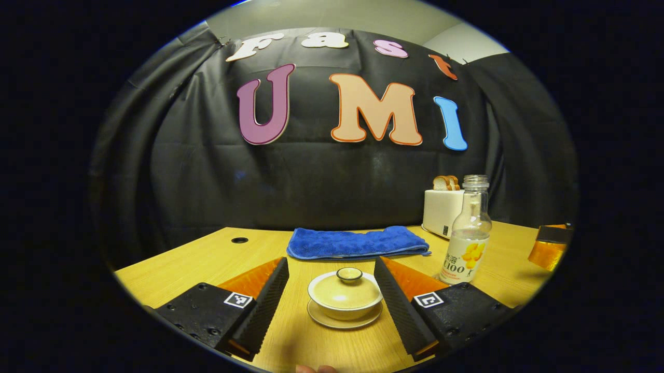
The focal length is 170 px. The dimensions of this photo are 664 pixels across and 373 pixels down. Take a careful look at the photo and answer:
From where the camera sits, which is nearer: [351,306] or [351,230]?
[351,306]

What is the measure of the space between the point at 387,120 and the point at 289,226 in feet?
1.786

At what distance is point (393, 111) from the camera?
0.497 meters

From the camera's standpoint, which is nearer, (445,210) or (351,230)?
(445,210)

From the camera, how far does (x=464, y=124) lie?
523 millimetres

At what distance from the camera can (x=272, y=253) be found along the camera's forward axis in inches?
14.50

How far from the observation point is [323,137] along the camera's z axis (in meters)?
0.506

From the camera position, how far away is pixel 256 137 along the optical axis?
0.496 metres

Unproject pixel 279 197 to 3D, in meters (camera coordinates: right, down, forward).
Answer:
(-0.175, 0.025, 0.543)

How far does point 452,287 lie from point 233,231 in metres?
0.637

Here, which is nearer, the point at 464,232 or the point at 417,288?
the point at 417,288

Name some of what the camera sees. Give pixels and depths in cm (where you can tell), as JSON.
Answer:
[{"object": "water bottle", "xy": [465, 233]}, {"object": "lidded teacup", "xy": [344, 298], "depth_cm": 13.0}]

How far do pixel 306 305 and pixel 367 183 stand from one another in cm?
44.5

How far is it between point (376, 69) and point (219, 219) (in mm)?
927

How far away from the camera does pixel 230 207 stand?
53.5 cm

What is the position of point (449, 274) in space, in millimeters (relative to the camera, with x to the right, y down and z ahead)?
(161, 130, 156)

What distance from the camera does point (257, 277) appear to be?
0.098 meters

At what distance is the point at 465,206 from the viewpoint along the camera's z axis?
0.559 ft
